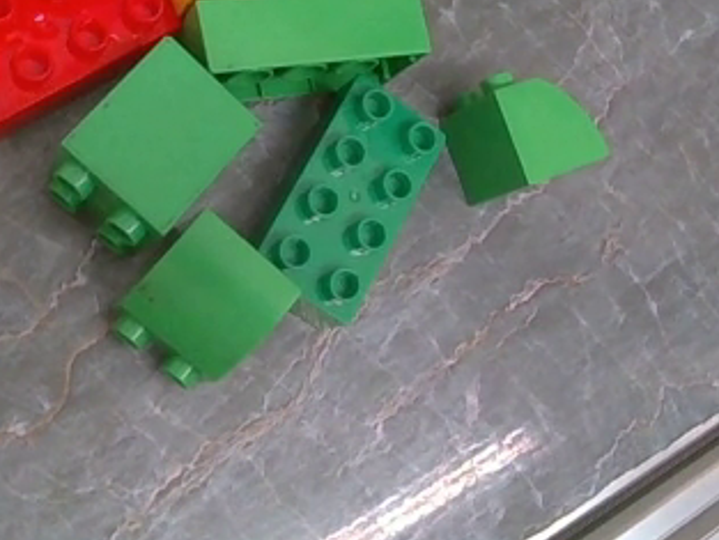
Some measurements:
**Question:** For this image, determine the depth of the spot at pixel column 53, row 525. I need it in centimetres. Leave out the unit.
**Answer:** 22.0

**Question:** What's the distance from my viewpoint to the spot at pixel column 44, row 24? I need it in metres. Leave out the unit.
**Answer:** 0.215

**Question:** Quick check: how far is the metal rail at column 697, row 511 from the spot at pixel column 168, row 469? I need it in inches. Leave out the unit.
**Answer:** 7.1

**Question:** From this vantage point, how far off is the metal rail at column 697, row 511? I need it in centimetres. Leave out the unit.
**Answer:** 30.7

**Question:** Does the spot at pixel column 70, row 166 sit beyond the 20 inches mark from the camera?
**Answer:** No.

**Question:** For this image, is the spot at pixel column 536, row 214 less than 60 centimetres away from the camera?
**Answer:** Yes.

